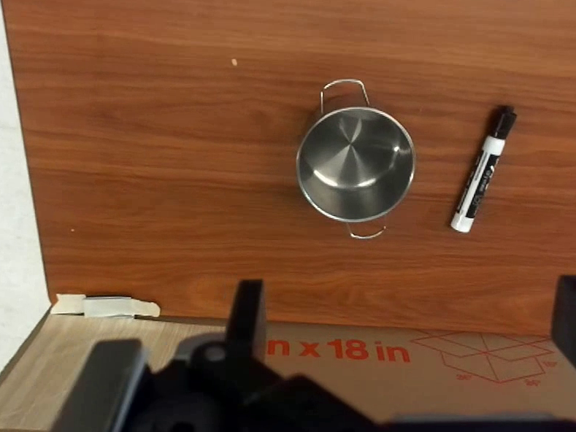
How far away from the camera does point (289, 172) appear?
0.503 metres

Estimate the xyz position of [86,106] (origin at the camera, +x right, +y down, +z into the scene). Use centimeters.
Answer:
(-17.7, -9.6, 48.8)

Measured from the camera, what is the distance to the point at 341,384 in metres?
0.510

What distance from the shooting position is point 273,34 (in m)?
0.458

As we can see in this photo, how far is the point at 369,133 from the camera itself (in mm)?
483

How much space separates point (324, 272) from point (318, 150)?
0.129 m

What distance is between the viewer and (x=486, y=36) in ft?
1.473

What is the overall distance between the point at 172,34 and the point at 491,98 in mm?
280

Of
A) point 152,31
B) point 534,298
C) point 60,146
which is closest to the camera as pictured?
point 152,31

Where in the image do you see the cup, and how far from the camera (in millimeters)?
(355,165), 497 millimeters

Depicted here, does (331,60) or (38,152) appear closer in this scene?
(331,60)

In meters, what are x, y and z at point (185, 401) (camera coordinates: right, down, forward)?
(-0.020, 0.036, 0.105)

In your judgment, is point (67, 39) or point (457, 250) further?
point (457, 250)

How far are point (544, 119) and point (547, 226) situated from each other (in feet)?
0.355

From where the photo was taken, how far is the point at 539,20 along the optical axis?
1.452ft

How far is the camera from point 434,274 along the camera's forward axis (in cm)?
54.0

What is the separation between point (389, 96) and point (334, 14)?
0.272 feet

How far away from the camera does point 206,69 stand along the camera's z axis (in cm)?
47.1
